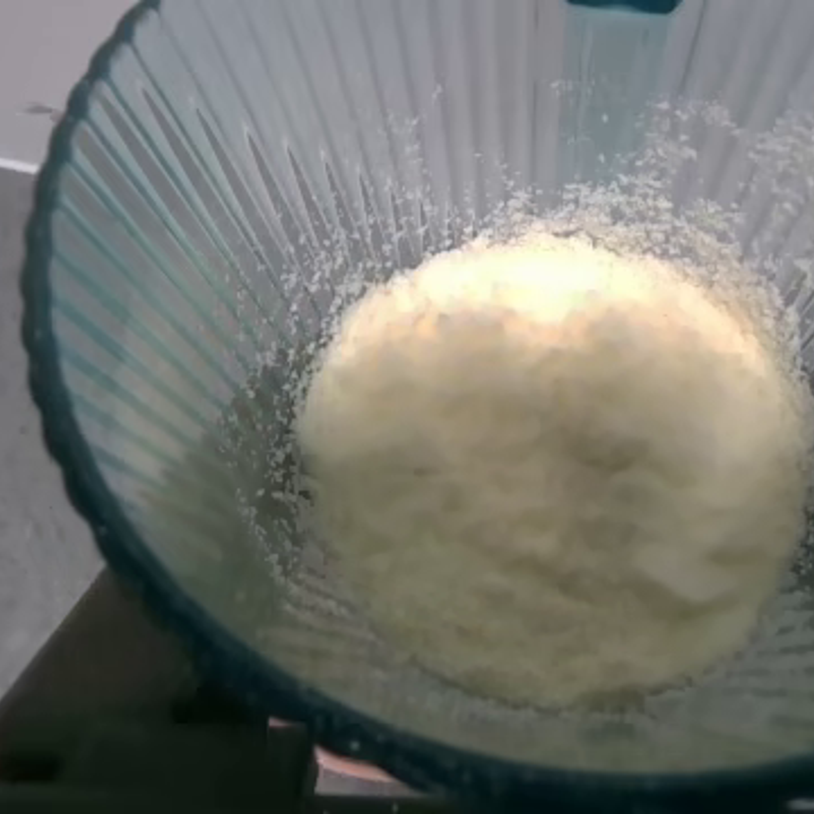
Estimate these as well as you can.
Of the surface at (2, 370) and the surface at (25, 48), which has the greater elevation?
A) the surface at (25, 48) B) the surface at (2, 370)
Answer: A) the surface at (25, 48)
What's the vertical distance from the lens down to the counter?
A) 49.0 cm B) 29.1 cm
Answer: B) 29.1 cm
